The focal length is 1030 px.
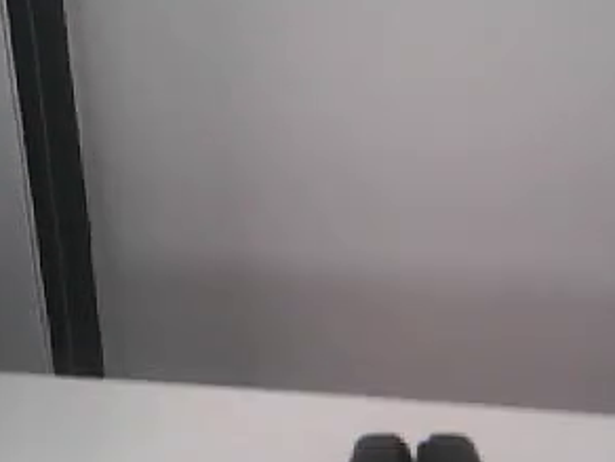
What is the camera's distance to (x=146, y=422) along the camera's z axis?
72.7 centimetres

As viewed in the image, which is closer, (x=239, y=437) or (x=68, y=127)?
(x=239, y=437)

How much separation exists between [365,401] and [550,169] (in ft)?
1.350

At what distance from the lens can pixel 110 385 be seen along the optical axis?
0.780 meters

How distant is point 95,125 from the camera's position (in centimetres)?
113.2

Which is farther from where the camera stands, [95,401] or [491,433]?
[95,401]

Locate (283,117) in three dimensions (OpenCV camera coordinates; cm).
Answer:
(-2.5, -11.8, 107.9)

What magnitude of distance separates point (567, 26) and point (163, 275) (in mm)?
515

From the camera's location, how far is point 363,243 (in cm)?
110.8

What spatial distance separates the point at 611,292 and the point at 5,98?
648 mm

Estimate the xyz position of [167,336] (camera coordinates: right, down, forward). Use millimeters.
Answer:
(-159, 120, 1203)

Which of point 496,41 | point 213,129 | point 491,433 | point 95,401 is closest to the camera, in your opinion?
point 491,433

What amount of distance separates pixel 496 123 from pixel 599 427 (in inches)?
16.48

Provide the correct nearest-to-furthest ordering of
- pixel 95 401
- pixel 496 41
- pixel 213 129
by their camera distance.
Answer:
1. pixel 95 401
2. pixel 496 41
3. pixel 213 129

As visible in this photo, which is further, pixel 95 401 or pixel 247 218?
pixel 247 218

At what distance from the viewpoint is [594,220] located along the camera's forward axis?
1048 mm

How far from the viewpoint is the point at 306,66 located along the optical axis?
105.6cm

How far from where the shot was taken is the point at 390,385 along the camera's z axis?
1163 millimetres

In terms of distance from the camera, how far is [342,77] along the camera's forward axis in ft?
3.450

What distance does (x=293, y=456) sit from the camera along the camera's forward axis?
672 millimetres

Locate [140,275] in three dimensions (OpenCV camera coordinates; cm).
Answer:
(-18.6, 5.0, 118.2)

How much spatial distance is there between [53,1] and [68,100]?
10.1cm

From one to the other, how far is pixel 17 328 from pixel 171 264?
0.173 metres
